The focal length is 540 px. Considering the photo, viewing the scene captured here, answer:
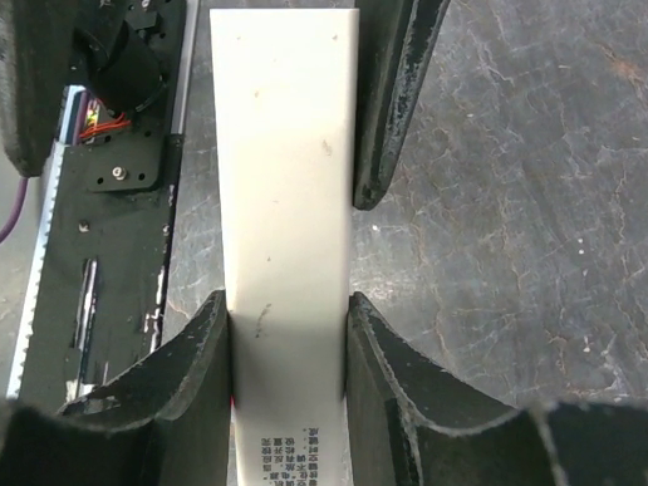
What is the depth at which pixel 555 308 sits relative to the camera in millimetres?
342

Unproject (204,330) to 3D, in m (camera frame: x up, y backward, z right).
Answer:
(-0.018, -0.110, -0.025)

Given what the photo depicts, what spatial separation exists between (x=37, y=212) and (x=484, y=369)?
0.387 m

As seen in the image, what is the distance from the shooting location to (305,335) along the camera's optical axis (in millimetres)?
128

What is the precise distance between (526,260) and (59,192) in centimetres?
38.1

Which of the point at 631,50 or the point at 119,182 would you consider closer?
the point at 631,50

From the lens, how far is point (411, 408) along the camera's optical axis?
2.87 inches

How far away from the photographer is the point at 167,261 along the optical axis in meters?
0.419

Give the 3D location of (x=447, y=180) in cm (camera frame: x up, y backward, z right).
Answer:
(4.4, -38.4, 8.6)

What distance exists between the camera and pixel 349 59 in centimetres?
10.7

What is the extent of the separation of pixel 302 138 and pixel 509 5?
37.2 cm

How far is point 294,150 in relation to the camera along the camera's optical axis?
0.112m

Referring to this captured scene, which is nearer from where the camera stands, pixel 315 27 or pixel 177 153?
pixel 315 27

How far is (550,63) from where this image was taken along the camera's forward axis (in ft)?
1.287

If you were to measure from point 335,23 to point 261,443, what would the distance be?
10.1 centimetres

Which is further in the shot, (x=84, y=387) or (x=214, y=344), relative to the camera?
(x=84, y=387)

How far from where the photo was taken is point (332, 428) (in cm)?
13.8

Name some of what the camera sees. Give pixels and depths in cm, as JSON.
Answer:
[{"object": "white remote control", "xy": [285, 126], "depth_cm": 11.0}]
